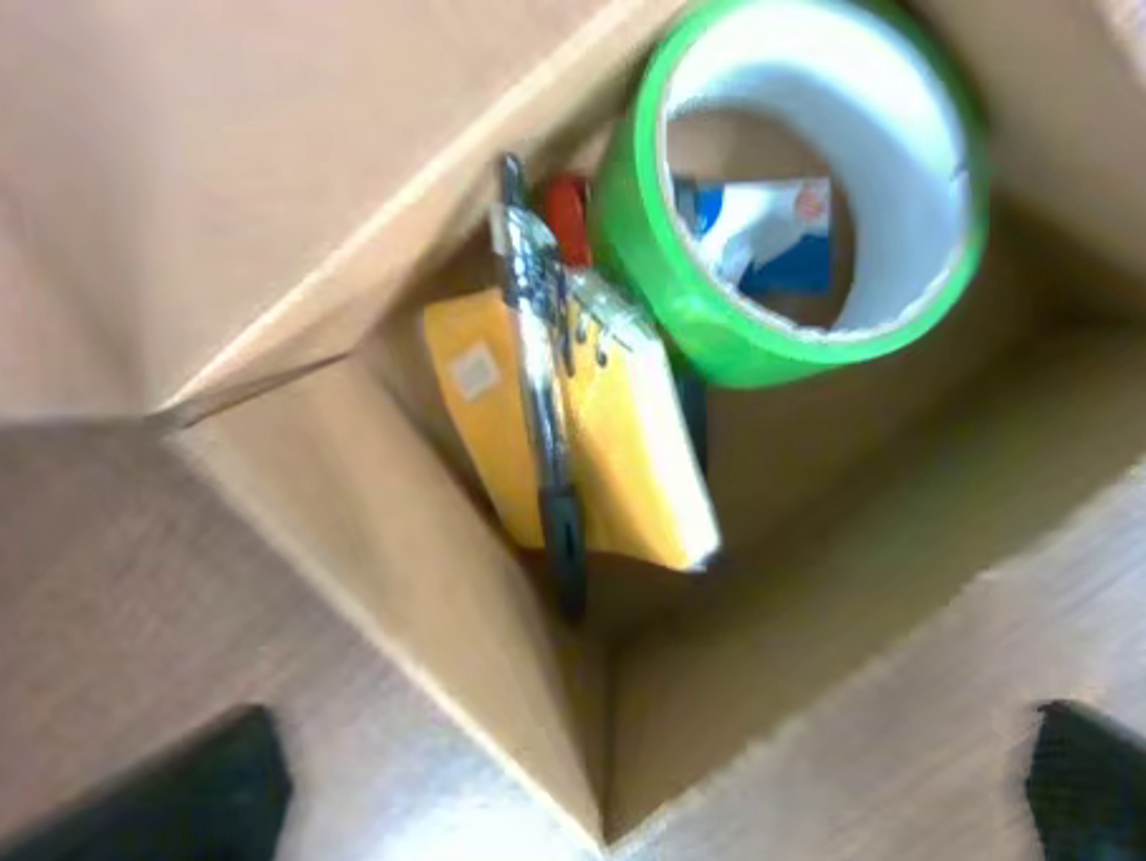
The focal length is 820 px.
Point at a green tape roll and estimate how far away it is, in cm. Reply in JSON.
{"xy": [826, 64], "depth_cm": 20.4}
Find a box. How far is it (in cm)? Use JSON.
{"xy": [175, 190], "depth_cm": 15.9}
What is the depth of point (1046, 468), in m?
0.189
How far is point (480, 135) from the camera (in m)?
0.151
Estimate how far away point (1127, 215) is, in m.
0.186
